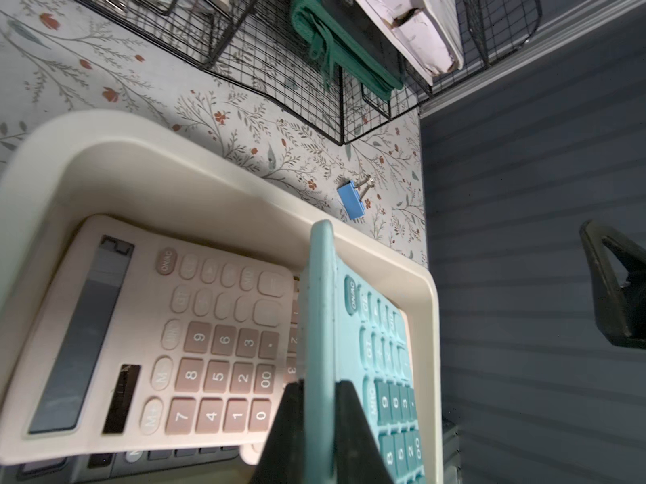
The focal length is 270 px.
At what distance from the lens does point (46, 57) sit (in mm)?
195

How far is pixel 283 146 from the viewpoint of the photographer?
346mm

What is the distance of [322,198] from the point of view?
0.383m

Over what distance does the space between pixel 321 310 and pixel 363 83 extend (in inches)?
12.20

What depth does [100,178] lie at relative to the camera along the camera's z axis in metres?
0.119

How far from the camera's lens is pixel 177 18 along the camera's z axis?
26.7cm

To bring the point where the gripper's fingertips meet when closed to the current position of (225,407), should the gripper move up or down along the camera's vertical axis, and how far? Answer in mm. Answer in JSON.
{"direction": "down", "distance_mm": 51}

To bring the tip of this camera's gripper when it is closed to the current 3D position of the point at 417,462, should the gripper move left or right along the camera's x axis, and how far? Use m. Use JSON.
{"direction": "right", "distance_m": 0.056}

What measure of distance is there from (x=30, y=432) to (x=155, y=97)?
0.793 feet

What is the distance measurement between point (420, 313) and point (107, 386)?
0.240 metres

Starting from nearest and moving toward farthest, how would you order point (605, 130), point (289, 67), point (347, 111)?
point (289, 67) < point (347, 111) < point (605, 130)

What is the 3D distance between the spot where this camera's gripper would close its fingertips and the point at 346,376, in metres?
0.019

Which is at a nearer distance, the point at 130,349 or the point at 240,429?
the point at 130,349

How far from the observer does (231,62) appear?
0.308 metres

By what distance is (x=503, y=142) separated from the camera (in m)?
0.597

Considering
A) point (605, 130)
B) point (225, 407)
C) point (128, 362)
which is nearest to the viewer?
point (128, 362)

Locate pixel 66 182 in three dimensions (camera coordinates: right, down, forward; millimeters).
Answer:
(-93, -20, 95)

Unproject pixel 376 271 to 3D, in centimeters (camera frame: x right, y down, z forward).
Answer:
(4.6, 2.4, 23.6)

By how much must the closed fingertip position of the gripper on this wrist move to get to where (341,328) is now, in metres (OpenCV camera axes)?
(0.010, -0.017, 0.019)

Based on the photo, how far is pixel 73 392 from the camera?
0.137 m

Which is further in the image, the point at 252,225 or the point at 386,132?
the point at 386,132

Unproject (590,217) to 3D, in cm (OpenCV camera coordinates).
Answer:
(45.8, -3.9, 48.0)

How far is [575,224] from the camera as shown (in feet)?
1.615

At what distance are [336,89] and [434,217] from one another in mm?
383

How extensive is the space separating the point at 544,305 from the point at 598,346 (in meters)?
0.084

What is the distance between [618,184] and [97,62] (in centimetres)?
71.8

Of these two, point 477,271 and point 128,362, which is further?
point 477,271
